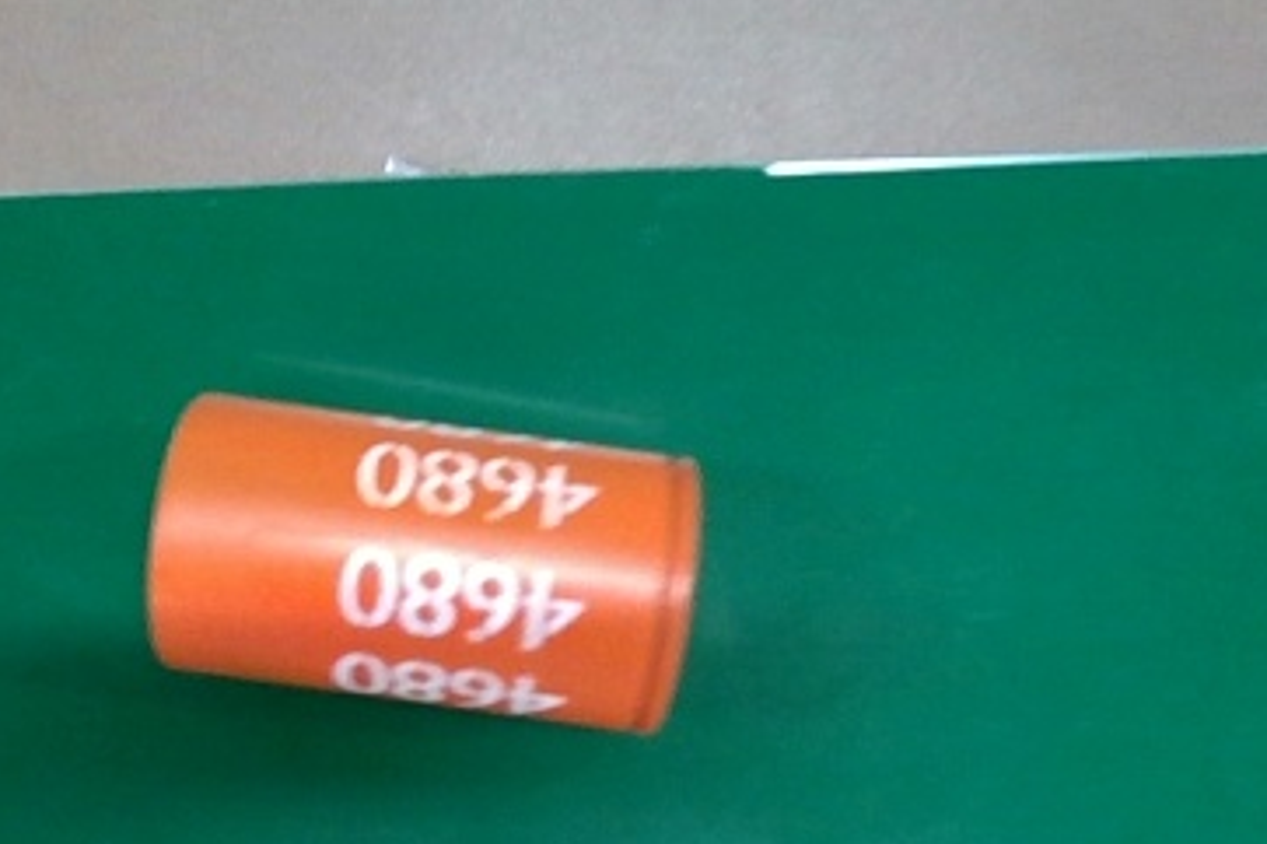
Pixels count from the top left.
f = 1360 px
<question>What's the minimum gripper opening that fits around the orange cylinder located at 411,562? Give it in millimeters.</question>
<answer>The true width of the orange cylinder located at 411,562 is 41 millimetres.</answer>
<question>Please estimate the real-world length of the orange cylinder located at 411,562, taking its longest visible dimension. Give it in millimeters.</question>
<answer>The estimated length of the orange cylinder located at 411,562 is 78 millimetres.</answer>
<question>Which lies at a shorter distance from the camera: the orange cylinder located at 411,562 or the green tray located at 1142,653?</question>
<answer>Depth-wise, of the orange cylinder located at 411,562 and the green tray located at 1142,653, the nearer is the orange cylinder.</answer>
